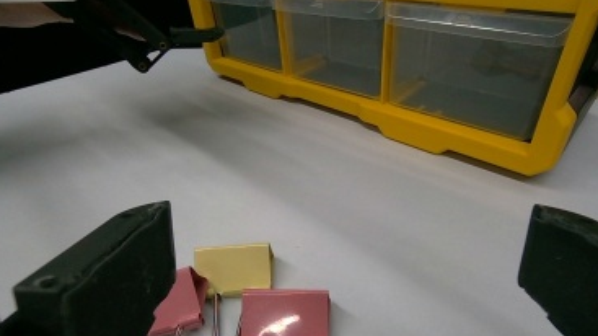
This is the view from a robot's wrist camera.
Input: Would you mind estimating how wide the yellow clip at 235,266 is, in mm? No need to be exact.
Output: roughly 26 mm
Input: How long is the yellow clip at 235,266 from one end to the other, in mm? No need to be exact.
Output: roughly 38 mm
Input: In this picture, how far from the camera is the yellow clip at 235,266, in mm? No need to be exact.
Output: roughly 190 mm
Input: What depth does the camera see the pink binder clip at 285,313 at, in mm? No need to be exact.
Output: roughly 167 mm
